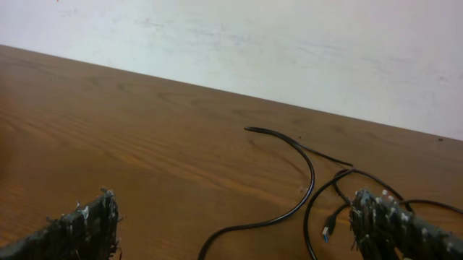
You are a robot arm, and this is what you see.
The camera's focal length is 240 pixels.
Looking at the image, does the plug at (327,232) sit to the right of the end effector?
yes
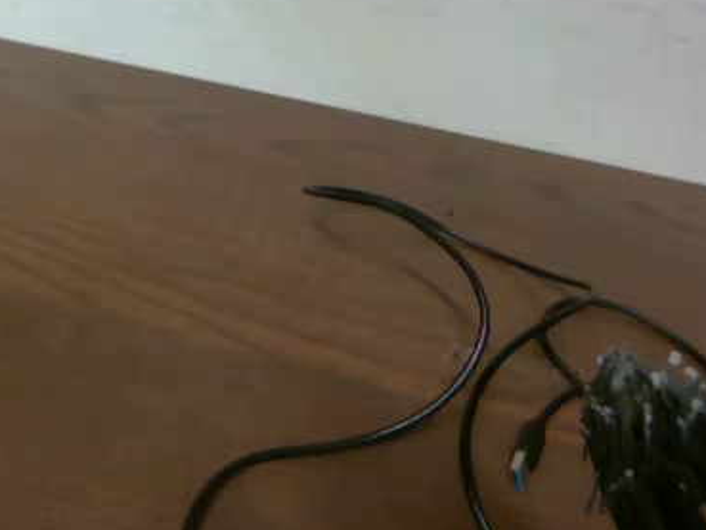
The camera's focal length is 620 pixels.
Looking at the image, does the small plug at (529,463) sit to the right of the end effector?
yes
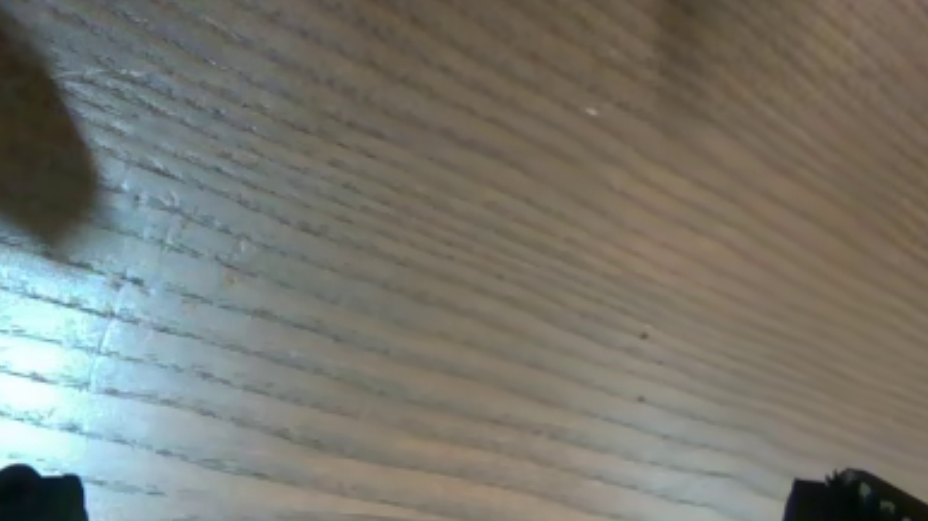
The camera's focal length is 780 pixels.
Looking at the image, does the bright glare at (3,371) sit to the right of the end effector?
no
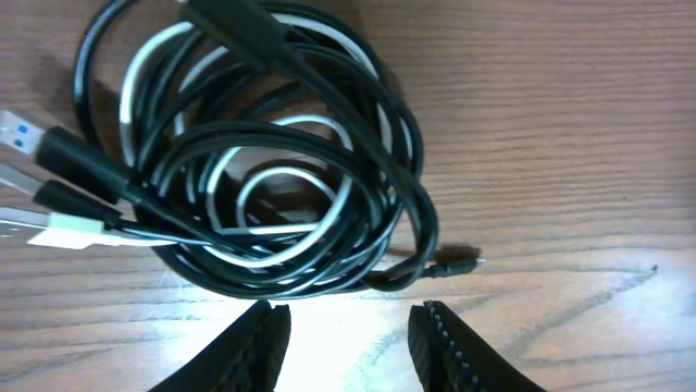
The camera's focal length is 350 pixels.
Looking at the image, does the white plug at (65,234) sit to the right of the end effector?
no
